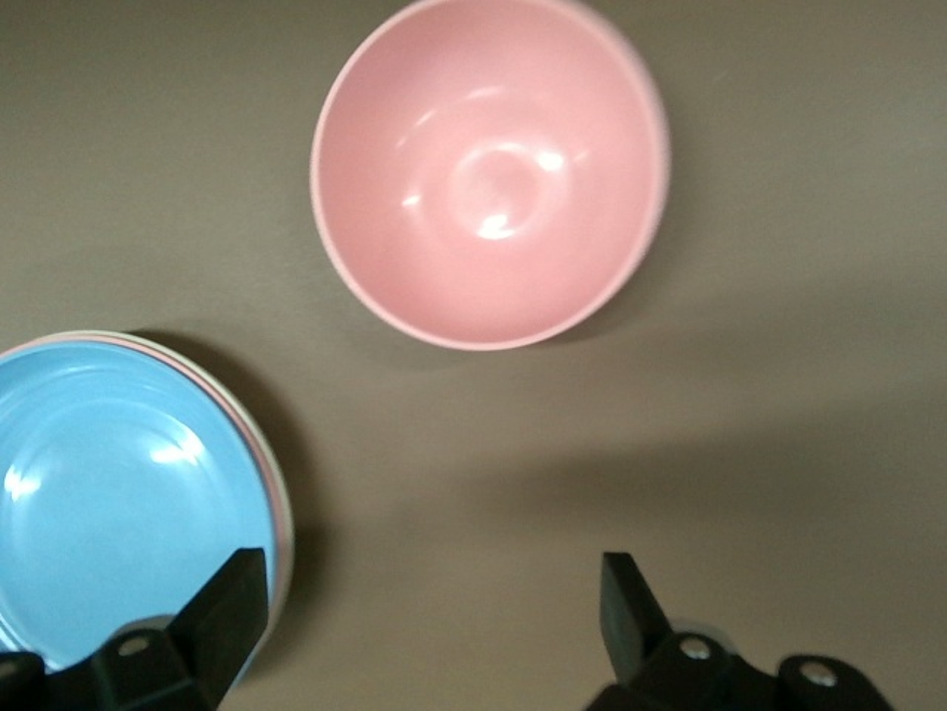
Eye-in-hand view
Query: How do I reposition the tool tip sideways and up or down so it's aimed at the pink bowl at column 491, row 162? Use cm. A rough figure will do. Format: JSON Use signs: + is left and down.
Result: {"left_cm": -2, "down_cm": -14}
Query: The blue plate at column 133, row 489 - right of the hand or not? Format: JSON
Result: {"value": false}
